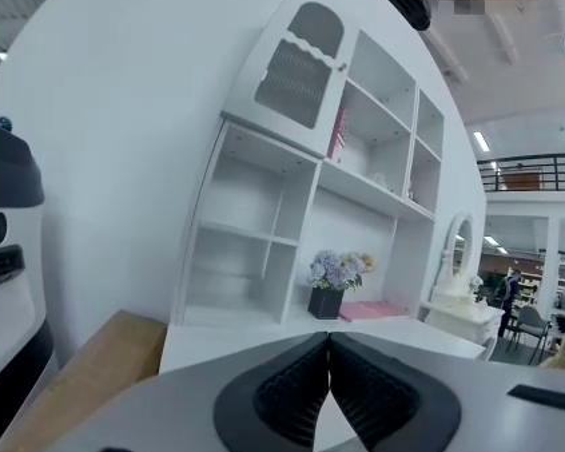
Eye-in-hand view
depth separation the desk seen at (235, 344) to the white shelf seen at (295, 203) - 0.21 m
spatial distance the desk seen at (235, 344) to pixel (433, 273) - 1.51 m
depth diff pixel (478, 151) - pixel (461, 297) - 2.55 m
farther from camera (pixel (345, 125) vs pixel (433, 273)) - pixel (433, 273)
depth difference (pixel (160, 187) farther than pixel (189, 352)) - 0.28 m
